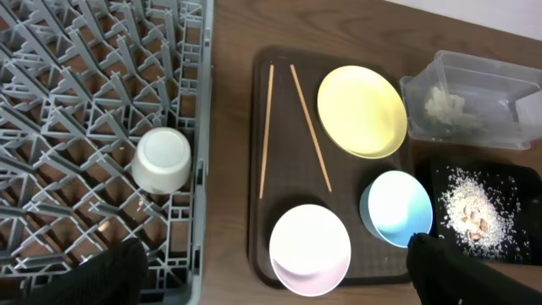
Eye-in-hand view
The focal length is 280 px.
| the white bowl at (161,163) depth (from camera) | 30.4 cm |
| hand lateral shift for the white bowl at (161,163) | 12.4 cm left |
